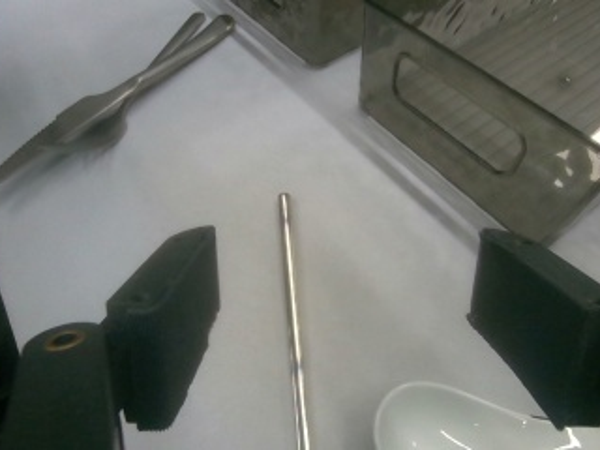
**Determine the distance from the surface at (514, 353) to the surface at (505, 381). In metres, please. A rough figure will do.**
0.11m

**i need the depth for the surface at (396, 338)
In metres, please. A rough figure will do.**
0.19m

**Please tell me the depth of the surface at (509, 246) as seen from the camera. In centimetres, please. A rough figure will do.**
9cm

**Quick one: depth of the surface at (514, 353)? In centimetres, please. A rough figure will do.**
9cm

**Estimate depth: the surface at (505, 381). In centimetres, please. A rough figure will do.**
18cm

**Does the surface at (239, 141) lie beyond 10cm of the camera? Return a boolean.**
True

